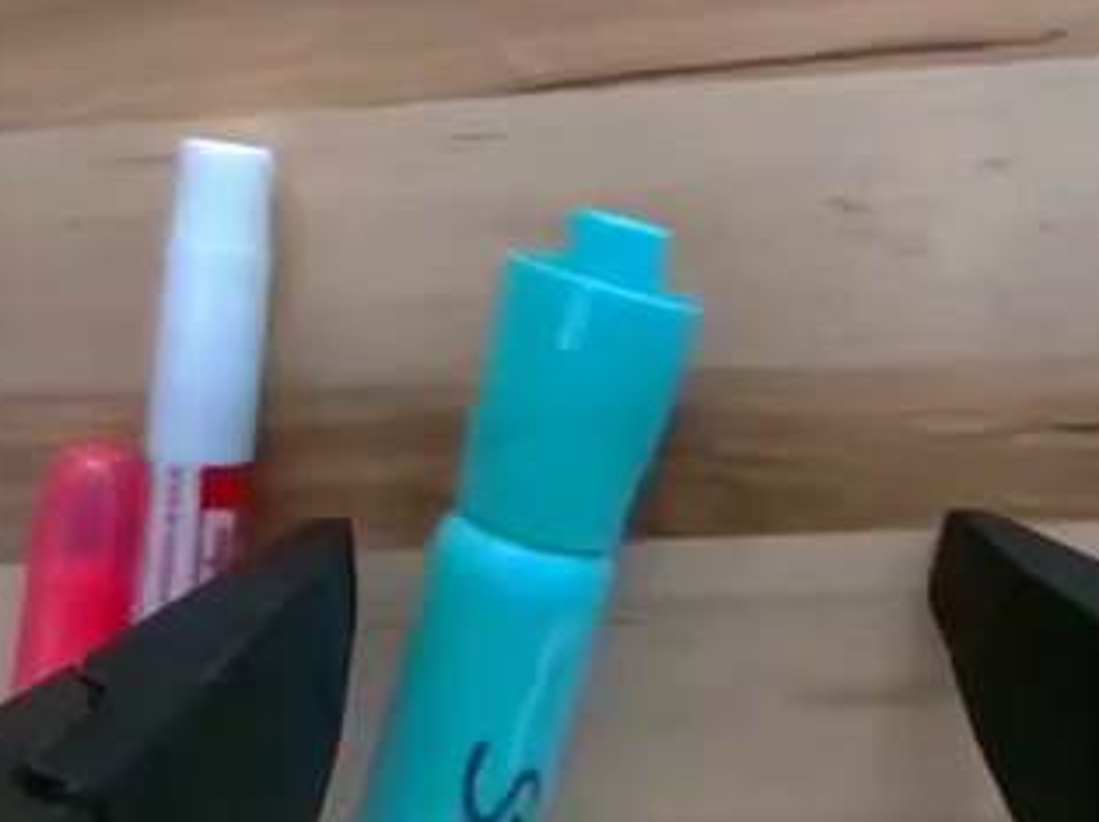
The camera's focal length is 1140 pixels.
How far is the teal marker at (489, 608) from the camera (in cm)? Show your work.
True span ≈ 1.6 cm
Edges: (426, 591), (594, 637)
Apparent span = √((594 − 426)² + (637 − 591)²) = 174 px
Depth = focal length × true span ÷ apparent span = 1140 × 1.6 ÷ 174 = 10.5 cm
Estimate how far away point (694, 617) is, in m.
0.115
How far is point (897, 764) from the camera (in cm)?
11.6
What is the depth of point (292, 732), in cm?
8.7
